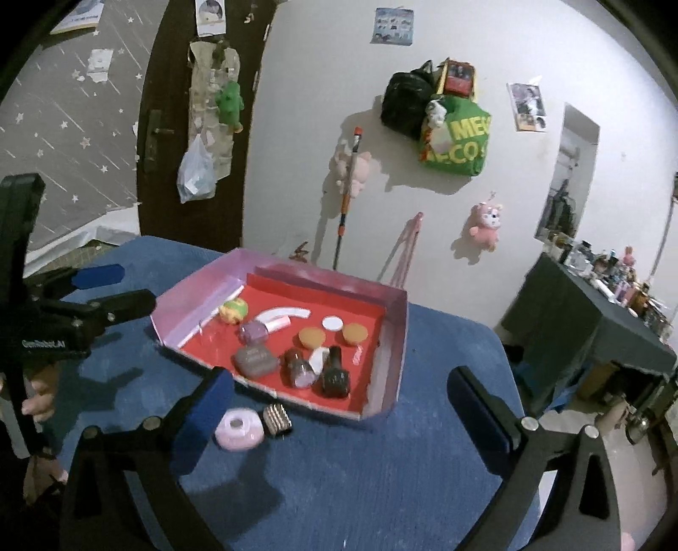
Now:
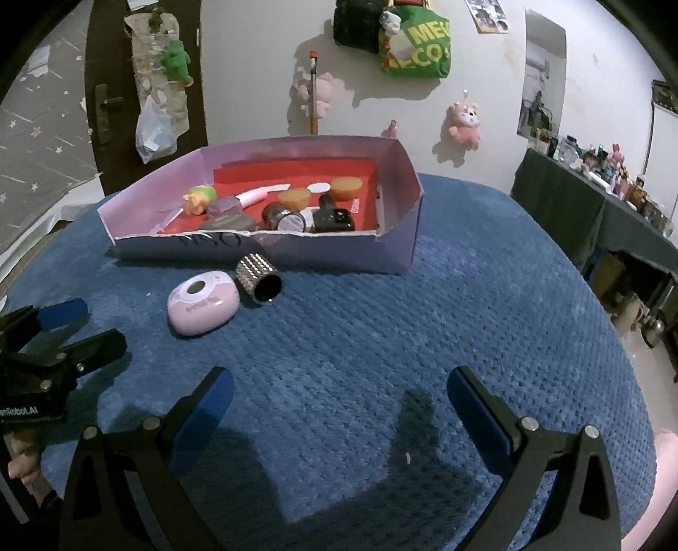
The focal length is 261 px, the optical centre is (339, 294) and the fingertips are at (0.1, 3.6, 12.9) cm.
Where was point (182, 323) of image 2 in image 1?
[225, 444]
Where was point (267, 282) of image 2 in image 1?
[284, 431]
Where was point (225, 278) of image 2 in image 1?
[256, 420]
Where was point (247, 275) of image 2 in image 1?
[272, 423]
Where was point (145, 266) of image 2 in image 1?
[185, 368]
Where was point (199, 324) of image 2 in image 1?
[236, 447]
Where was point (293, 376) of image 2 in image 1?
[292, 489]
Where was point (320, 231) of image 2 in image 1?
[324, 397]
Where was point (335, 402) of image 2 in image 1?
[313, 509]
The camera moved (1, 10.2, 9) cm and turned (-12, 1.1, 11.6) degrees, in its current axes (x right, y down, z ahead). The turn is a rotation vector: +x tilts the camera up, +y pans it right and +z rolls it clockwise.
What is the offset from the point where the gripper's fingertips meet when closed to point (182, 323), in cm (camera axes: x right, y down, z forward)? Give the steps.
In image 1: (225, 444)
Lens distortion: too large to triangulate
Estimated depth ~ 13.8 cm
Right of the camera ~ -9.6 cm
Down from the camera ~ 1.8 cm
Offset = (right, down, depth) - fingertips = (-9.6, 1.8, 13.8) - (0.1, 3.6, 12.9) = (-9.7, -1.8, 0.9) cm
Between the fingers? no
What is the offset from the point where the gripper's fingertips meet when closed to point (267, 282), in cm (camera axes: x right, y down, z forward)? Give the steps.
In image 1: (284, 431)
Lens distortion: too large to triangulate
Estimated depth ~ 17.9 cm
Right of the camera ~ -5.1 cm
Down from the camera ~ -0.8 cm
Offset = (right, down, depth) - fingertips = (-5.1, -0.8, 17.9) - (0.1, 3.6, 12.9) = (-5.2, -4.4, 5.0) cm
Between the fingers? no
